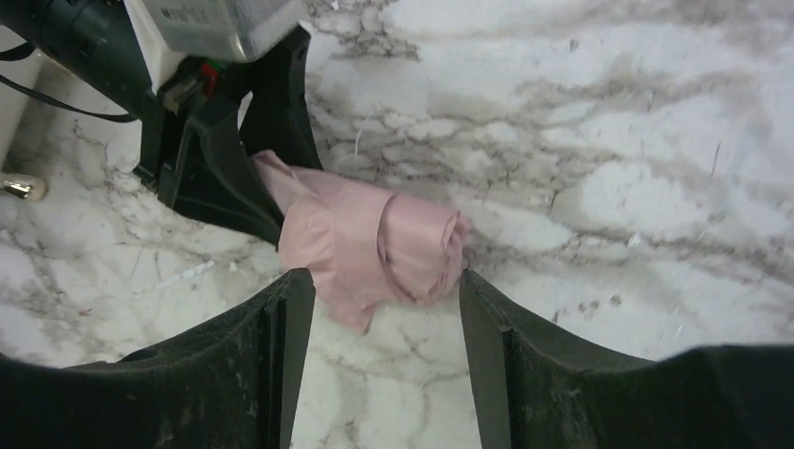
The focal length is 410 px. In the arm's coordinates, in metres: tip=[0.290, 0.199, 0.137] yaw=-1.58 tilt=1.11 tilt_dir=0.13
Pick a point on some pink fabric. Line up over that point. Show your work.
Pink fabric: pixel (373, 238)
Going straight down, the gripper lands at: (431, 290)
Gap right in the image ~ -0.025 m
Gap up in the image ~ 0.026 m
Image right, in the arm's axes = (cos(yaw), sin(yaw)) = (cos(-1.58), sin(-1.58)) = (-0.009, -1.000)
Image up, in the arm's axes = (-sin(yaw), cos(yaw)) = (1.000, -0.009)
Move = gap right * image right + gap up * image up = -0.025 * (-0.009, -1.000) + 0.026 * (1.000, -0.009) = (0.026, 0.025) m
New position = tip + move = (0.290, 0.199) + (0.026, 0.025) = (0.316, 0.224) m
Distance to move = sqrt(0.026**2 + 0.025**2) = 0.036 m
Lined up to begin with (within 0.02 m)? 0.036 >= 0.02, so no
